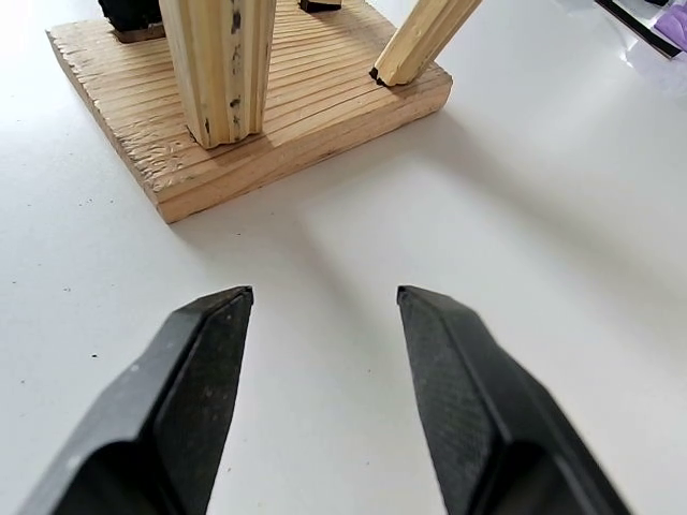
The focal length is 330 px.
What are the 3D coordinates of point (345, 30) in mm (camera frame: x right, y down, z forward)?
(5, -171, 227)

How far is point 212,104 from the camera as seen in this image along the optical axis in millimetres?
140

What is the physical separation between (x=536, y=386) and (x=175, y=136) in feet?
0.565

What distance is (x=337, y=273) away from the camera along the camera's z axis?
0.522 feet

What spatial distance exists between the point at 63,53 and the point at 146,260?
4.97 inches

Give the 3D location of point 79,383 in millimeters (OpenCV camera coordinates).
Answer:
(-95, 40, 120)

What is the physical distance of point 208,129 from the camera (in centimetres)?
14.9

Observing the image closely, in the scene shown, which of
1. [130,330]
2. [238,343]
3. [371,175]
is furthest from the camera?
[371,175]

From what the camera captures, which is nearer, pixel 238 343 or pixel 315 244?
pixel 238 343

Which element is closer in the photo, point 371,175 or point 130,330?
point 130,330

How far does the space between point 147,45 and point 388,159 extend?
0.149 metres

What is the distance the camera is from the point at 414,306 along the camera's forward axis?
8.8 cm

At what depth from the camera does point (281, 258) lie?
6.19 inches

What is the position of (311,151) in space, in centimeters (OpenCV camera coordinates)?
(-1.5, -7.0, 18.3)

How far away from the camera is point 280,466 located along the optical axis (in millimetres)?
119

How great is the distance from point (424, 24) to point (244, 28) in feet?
0.349

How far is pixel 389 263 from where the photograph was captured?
0.168m

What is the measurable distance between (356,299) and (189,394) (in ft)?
0.332

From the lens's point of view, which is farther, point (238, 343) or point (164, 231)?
point (164, 231)

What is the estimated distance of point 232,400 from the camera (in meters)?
0.085

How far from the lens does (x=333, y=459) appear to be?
0.123 meters

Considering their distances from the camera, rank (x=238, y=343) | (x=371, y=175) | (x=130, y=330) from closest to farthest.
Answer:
1. (x=238, y=343)
2. (x=130, y=330)
3. (x=371, y=175)

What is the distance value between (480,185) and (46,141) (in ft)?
0.781
